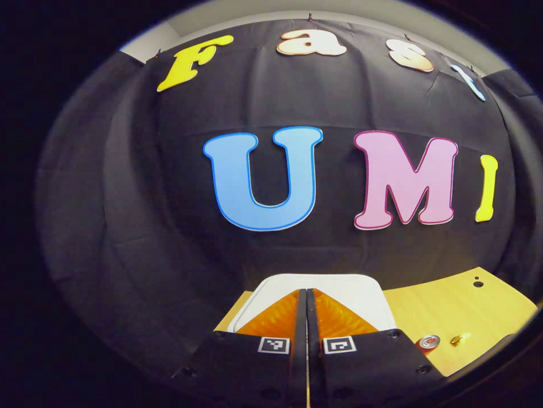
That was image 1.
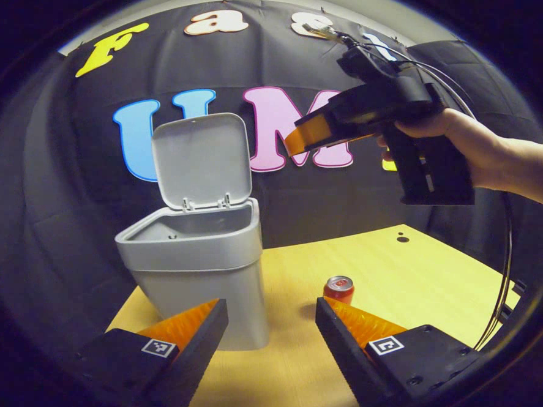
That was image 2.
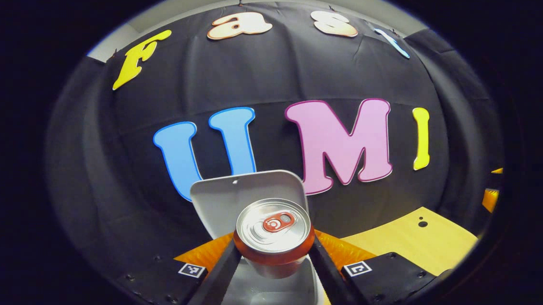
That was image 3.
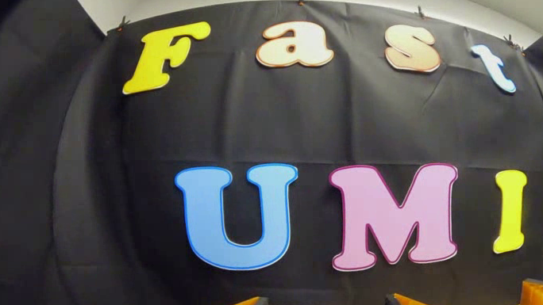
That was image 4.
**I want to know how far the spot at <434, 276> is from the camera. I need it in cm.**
50.5 centimeters

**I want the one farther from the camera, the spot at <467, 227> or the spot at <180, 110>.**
the spot at <180, 110>

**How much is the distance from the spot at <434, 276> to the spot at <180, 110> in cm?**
91.7 centimeters

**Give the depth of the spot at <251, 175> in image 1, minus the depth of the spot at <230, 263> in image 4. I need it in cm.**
-12.9 centimeters

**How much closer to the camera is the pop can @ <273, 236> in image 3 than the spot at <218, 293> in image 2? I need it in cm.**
13.0 centimeters

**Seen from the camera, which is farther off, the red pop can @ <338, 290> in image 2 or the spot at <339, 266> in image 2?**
the spot at <339, 266> in image 2

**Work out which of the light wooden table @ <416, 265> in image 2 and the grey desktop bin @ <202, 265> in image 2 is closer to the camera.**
the grey desktop bin

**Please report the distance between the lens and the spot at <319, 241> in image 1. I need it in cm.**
49.9 centimeters

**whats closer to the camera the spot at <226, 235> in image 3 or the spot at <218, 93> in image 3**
the spot at <226, 235> in image 3

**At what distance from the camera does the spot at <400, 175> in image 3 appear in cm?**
43.2 centimeters

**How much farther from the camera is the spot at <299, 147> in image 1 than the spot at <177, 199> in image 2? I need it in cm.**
7.2 centimeters

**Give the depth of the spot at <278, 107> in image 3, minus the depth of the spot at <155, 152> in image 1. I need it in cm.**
-12.6 centimeters

